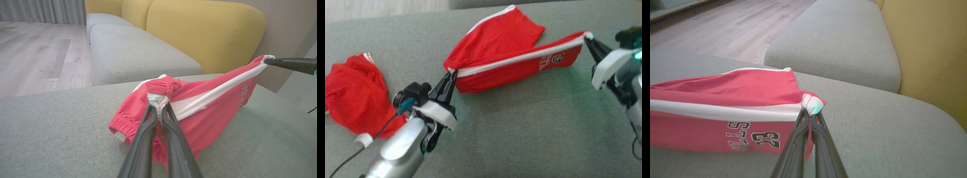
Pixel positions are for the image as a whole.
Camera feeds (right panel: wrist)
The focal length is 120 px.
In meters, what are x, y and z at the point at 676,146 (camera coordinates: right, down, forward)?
(-0.209, 0.076, 0.183)

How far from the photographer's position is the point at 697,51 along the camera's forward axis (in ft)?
3.445

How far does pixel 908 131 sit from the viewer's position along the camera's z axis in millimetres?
244

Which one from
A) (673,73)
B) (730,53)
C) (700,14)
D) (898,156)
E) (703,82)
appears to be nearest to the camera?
(898,156)

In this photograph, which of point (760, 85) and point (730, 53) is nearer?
point (760, 85)

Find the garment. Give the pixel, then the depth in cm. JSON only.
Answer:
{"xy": [724, 89], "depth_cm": 26.1}

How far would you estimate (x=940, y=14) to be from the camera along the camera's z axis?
345mm

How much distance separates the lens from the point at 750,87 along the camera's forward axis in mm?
274

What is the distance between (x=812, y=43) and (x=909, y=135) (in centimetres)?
43.0

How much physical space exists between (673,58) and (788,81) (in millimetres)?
401

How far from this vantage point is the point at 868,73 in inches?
16.97

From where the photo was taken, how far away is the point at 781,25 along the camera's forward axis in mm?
1456

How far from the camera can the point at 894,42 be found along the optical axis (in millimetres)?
603

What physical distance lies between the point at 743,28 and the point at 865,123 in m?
1.651

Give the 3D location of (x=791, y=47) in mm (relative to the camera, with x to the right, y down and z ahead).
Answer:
(-70, -202, 481)

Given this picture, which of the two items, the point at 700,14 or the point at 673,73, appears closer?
the point at 673,73

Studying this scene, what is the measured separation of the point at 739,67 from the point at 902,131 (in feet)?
1.430

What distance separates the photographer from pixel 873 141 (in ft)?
0.726
